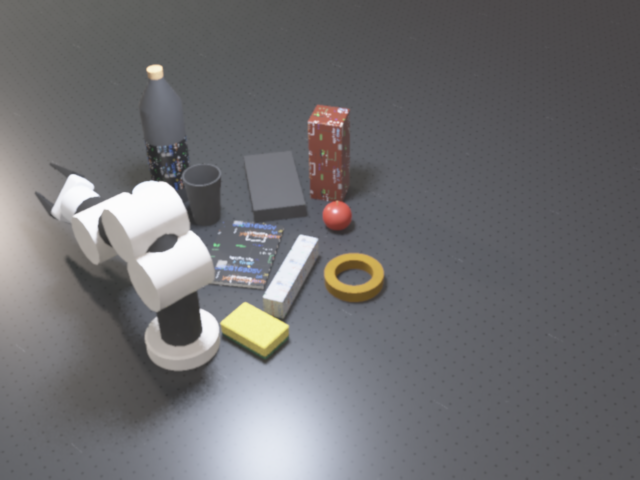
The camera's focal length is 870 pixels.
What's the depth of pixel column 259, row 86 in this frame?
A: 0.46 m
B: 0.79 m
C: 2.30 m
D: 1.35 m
C

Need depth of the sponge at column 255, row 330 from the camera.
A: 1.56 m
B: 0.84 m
A

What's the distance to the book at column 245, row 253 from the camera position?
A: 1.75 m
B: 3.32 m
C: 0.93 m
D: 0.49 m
A

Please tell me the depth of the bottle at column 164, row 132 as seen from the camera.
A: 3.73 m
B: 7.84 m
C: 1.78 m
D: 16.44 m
C

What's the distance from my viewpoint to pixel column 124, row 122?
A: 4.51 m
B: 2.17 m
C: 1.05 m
B

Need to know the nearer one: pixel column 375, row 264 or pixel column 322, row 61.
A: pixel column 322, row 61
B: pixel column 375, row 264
B

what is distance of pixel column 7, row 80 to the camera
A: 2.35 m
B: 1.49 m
A

